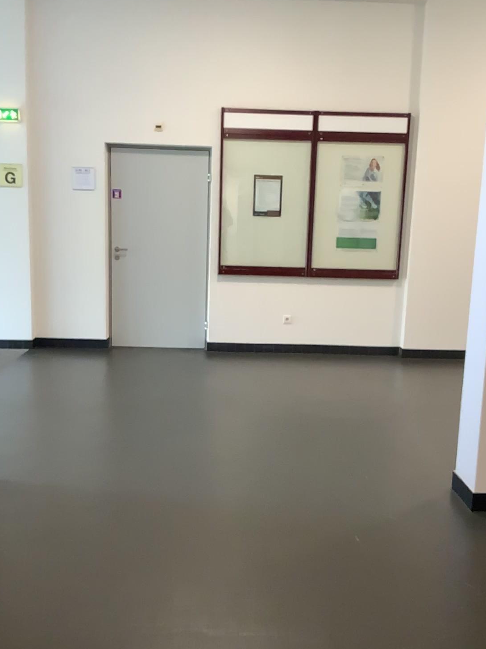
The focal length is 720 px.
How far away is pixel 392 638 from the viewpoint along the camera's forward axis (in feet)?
8.11

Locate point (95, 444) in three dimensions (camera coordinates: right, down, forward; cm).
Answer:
(-89, 72, 431)

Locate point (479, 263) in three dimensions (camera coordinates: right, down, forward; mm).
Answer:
(1141, -293, 3466)

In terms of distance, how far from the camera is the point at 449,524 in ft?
11.2

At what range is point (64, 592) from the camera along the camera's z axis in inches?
106

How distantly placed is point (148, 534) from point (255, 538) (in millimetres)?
477

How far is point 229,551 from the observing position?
10.0 ft

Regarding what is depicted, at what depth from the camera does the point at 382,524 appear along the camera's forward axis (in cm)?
338

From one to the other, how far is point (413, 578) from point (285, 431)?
1.87 meters

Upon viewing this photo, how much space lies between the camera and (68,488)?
367cm

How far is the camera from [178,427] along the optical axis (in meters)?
4.67

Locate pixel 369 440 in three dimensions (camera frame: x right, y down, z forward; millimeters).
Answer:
(804, 741, 4559)

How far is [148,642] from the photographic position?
7.86ft

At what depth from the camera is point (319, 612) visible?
2621mm
